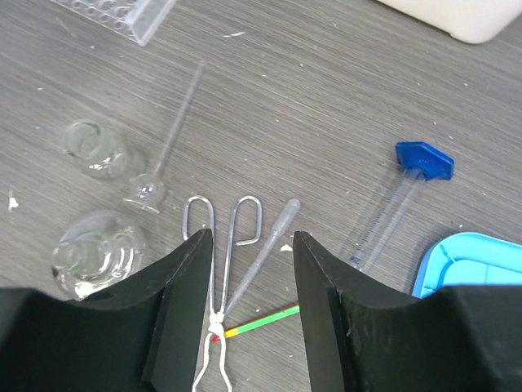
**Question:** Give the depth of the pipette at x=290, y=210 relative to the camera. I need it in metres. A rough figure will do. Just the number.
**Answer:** 0.31

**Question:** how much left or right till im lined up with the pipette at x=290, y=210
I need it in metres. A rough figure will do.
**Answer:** right: 0.03

